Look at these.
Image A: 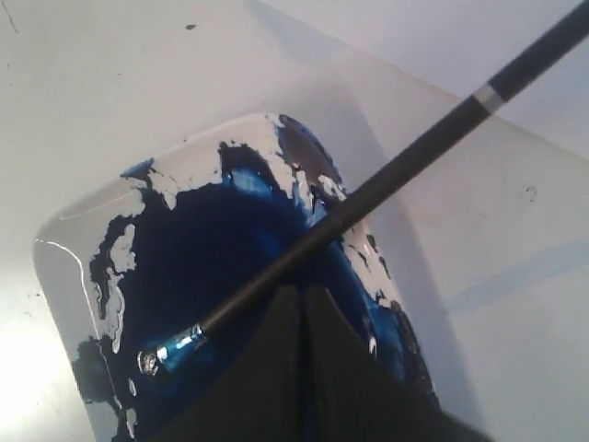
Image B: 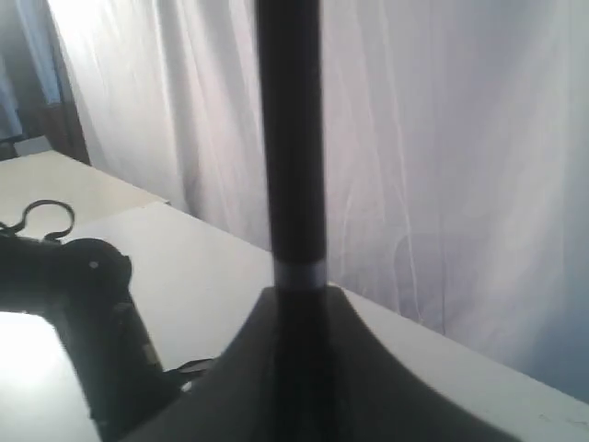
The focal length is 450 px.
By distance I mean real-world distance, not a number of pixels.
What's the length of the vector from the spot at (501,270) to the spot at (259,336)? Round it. 0.51 m
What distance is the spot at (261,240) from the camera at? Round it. 1.05 m
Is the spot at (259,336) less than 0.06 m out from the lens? No
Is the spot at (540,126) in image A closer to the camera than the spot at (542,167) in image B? Yes
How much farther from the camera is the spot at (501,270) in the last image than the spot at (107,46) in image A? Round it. 0.24 m
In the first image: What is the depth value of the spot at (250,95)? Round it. 0.24 m
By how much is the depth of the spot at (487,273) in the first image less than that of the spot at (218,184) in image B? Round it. 0.97 m
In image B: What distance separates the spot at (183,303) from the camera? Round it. 0.69 m
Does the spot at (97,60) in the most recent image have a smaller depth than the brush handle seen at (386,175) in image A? No
